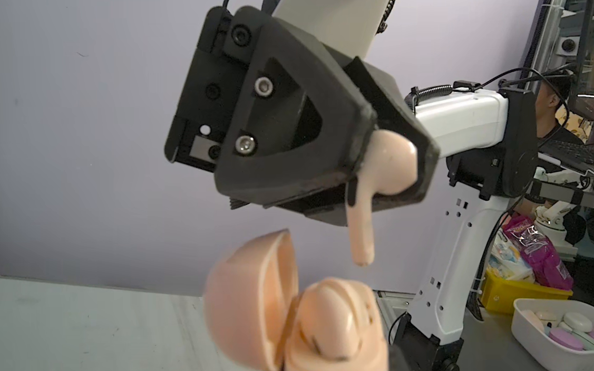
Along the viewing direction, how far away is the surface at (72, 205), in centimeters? 75.0 cm.
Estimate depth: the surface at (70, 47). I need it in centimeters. 66.5 cm.
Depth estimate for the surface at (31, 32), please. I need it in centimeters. 65.6 cm.
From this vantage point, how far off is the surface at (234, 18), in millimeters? 144 mm.
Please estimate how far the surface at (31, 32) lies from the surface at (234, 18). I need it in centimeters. 68.7 cm.
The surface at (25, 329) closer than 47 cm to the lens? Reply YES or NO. NO.
